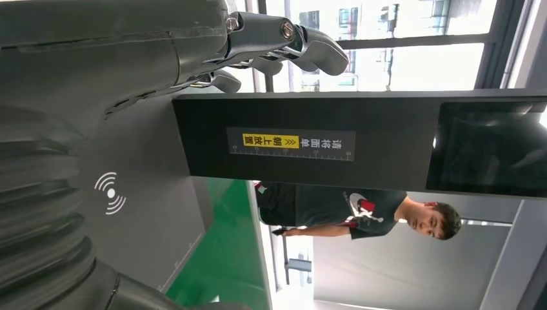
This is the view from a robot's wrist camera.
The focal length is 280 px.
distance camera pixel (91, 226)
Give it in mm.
roughly 309 mm
